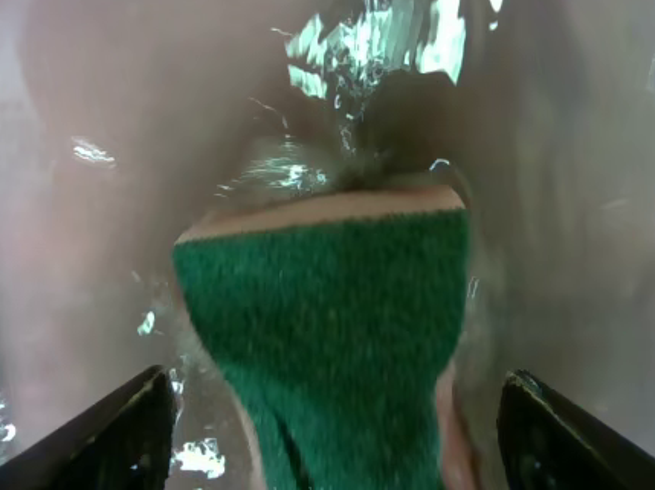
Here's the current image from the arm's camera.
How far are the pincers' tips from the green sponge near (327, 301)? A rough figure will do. It measures 2 cm.
